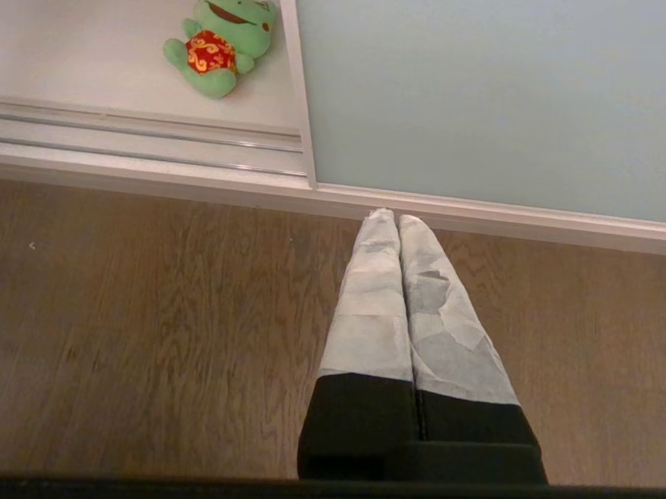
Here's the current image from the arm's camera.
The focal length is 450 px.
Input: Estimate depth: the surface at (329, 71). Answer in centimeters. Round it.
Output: ~43 centimeters
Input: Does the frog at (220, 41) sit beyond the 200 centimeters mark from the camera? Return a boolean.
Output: false
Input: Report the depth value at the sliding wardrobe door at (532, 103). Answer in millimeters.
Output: ~436 millimeters
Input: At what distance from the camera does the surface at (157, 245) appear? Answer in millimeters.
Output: ~705 millimeters
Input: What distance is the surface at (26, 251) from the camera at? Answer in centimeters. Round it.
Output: ~70 centimeters
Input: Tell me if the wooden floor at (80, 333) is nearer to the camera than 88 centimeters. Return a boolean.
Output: true
